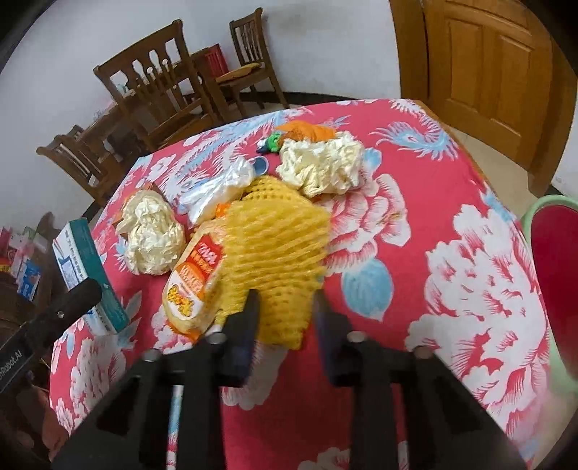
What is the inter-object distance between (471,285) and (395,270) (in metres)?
0.057

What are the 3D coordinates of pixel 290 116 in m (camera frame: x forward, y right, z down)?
(0.290, 0.005, -0.180)

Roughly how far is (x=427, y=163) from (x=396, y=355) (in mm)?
179

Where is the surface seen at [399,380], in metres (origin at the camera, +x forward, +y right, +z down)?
(0.063, 0.042, 0.053)

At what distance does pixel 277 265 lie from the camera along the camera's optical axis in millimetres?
113

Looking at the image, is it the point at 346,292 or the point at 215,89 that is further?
the point at 215,89

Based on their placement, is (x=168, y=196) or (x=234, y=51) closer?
(x=168, y=196)

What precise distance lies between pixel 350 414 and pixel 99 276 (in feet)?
0.611

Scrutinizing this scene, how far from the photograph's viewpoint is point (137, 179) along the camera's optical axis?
33.5 cm

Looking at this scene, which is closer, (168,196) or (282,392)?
(282,392)

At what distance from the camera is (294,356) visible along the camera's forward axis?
0.115 m

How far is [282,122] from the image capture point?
0.285 metres

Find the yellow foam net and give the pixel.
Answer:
(278, 260)

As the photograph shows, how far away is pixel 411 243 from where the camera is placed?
134 mm

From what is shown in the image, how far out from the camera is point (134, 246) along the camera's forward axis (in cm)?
14.8

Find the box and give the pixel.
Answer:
(87, 268)

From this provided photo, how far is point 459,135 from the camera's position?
0.946 m

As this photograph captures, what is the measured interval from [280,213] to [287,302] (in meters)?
0.046

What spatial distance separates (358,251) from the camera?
142 millimetres
